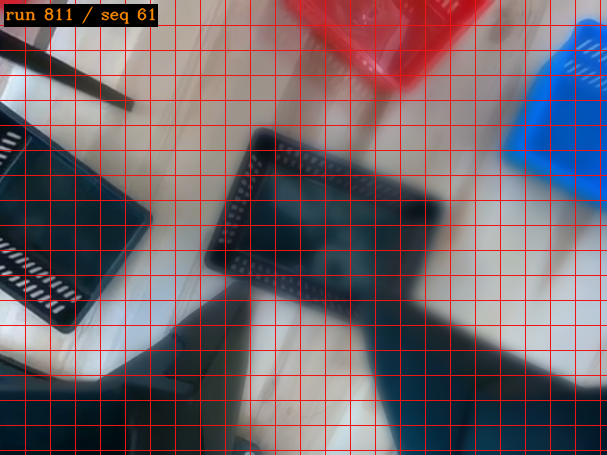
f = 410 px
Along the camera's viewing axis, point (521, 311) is 38.9 cm out.
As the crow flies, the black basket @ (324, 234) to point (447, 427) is 30.1 cm.
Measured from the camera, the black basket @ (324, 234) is 36.7 cm away.
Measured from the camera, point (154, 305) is 35.8 cm away.
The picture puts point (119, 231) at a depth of 35.0 cm.
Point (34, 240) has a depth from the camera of 34.3 cm.
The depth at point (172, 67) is 35.4 cm.
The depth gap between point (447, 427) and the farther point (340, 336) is 30.9 cm.
